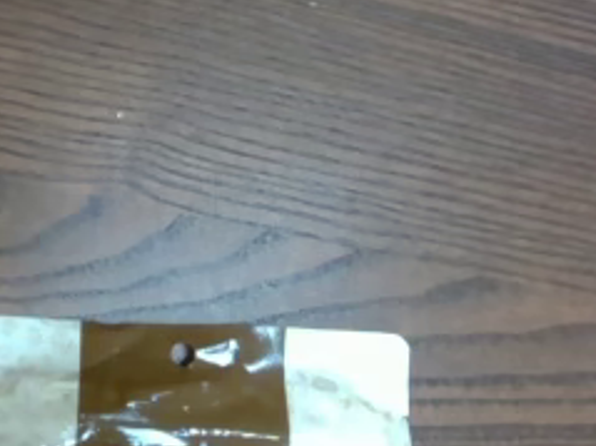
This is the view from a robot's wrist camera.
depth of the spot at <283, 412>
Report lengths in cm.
Looking through the camera, the spot at <283, 412> is about 26.6 cm away.
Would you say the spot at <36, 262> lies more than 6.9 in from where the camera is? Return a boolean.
true
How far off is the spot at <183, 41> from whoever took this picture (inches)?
The spot at <183, 41> sits 11.2 in from the camera.
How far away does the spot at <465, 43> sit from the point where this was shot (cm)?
From the viewpoint of this photo, the spot at <465, 43> is 32.3 cm away.
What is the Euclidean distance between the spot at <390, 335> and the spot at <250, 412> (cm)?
From the spot at <390, 335> to the spot at <250, 412> it is 6.2 cm.
